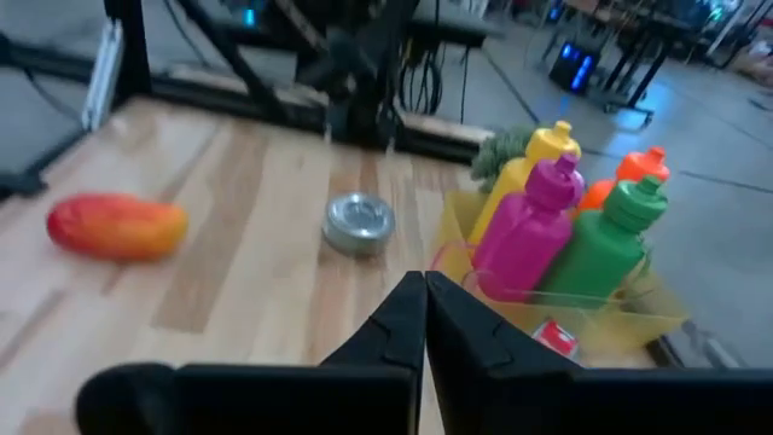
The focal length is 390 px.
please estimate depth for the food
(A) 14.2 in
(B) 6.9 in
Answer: A
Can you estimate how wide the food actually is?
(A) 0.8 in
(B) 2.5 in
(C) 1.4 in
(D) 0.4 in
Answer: B
